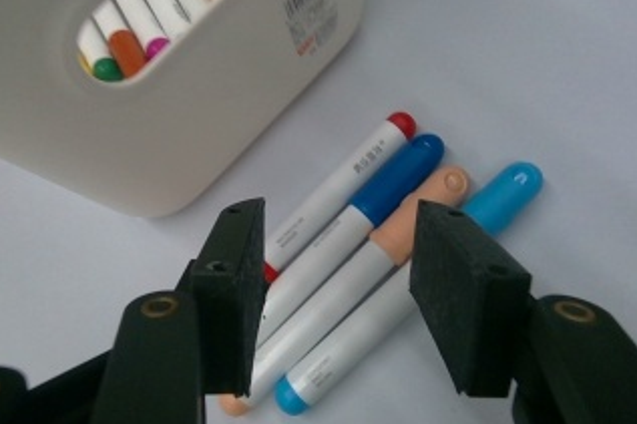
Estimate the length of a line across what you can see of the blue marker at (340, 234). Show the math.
Real span ~ 1.5 cm
Edge pixels: (329, 223), (355, 248)
Span in the image = sqrt((355 - 329)**2 + (248 - 223)**2) = 36 px
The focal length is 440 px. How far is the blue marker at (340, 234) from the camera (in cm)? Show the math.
Depth = focal length * real span / span in the image = 440 * 1.5 / 36 = 18.3 cm
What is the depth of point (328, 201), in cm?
18.4
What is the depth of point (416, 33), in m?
0.22
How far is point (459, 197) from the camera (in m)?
0.17
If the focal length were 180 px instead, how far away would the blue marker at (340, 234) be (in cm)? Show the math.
Depth = focal length * real span / span in the image = 180 * 1.5 / 36 = 7.5 cm
